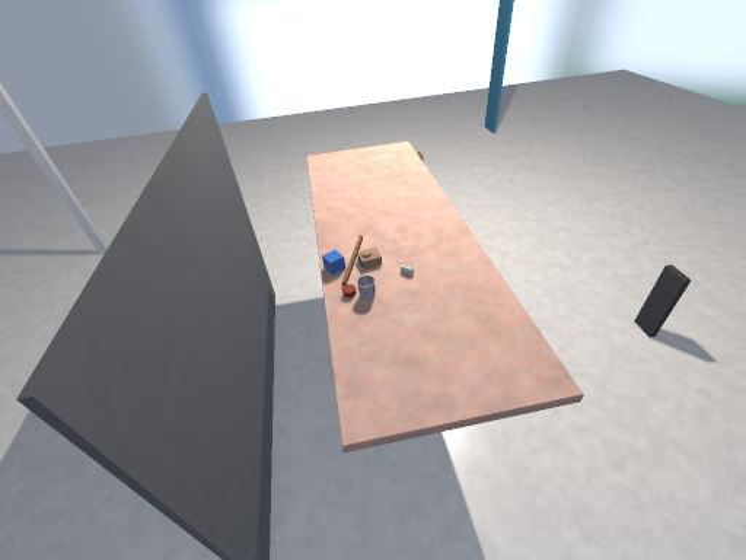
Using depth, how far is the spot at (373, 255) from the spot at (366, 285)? around 12.0 cm
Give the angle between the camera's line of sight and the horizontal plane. around 41 deg
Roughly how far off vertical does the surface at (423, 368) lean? around 90 deg
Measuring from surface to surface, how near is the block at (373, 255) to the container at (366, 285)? around 9.1 cm
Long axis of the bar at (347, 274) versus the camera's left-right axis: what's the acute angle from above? around 79 deg
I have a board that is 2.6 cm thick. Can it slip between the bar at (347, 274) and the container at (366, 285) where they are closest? yes
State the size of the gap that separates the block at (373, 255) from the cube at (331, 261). around 4.8 cm
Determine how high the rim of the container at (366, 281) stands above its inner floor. around 4.8 cm
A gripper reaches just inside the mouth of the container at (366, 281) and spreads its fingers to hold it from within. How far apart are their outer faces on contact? around 4.6 cm
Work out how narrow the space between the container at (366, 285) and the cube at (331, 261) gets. around 11.3 cm
